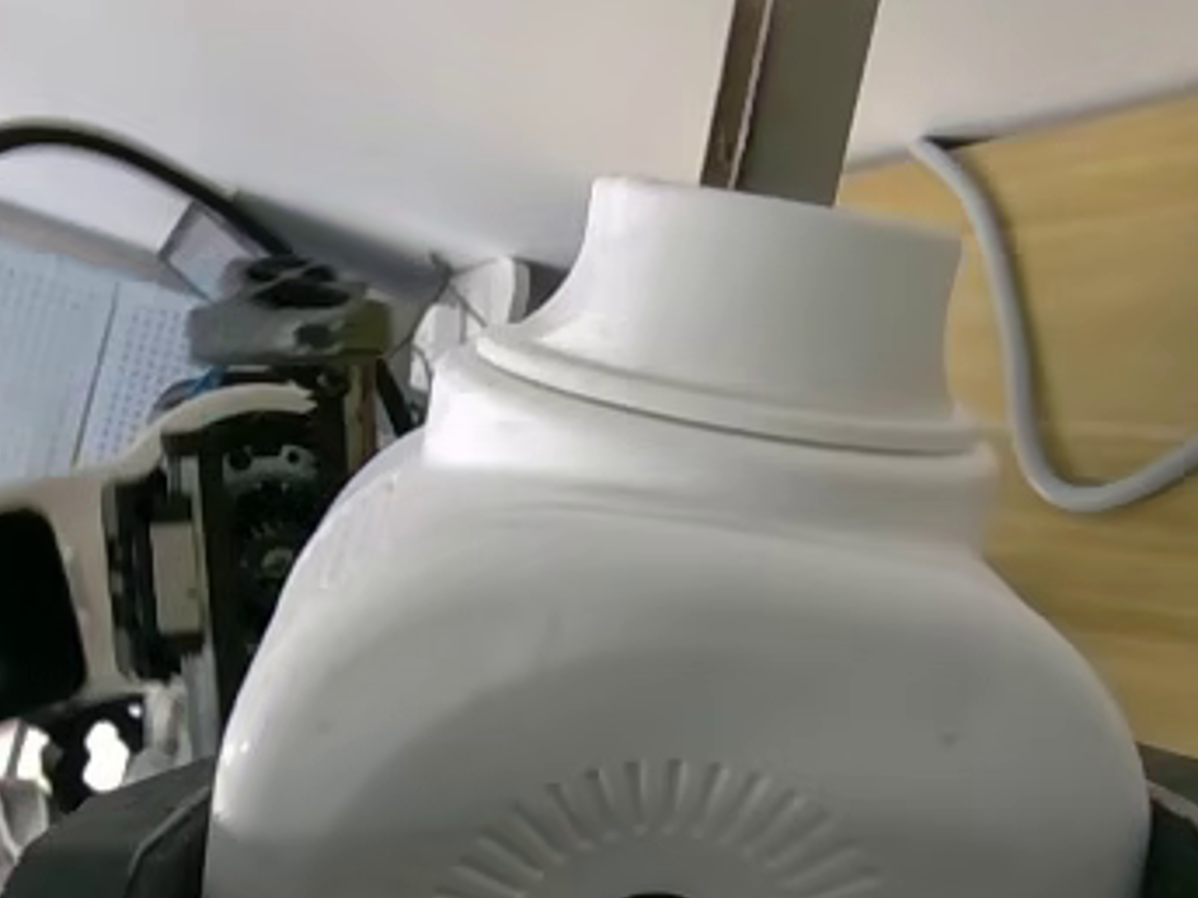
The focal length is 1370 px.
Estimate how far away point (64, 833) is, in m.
0.08
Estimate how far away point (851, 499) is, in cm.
7.9
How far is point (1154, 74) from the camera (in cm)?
40.2
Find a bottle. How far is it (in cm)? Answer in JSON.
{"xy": [673, 851], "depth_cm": 8.0}
